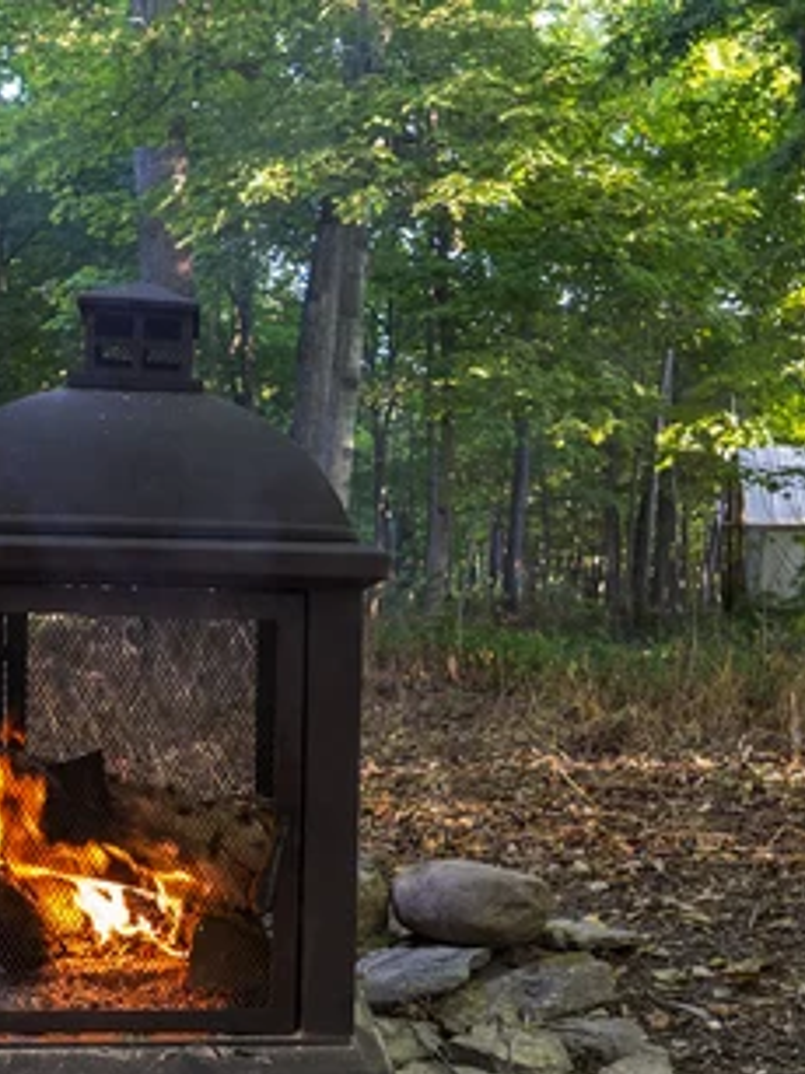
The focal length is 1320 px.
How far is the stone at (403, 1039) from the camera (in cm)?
275.0
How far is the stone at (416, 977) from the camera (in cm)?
308.8
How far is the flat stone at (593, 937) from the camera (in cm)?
339.6
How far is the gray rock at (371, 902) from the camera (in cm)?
352.1
